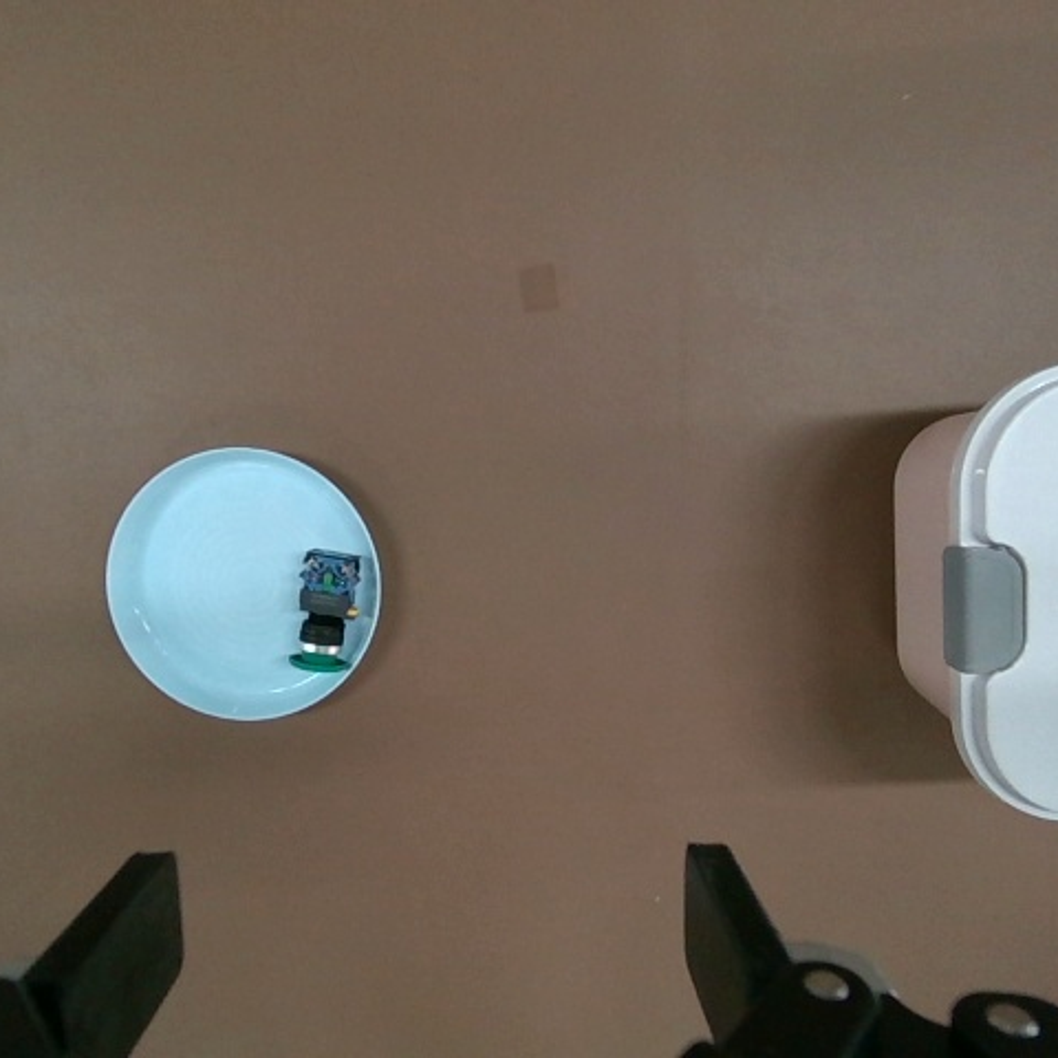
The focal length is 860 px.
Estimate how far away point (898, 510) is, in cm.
55.0
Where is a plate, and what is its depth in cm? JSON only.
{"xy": [212, 538], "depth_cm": 58.0}
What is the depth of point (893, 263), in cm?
55.3
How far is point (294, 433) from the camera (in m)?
0.57
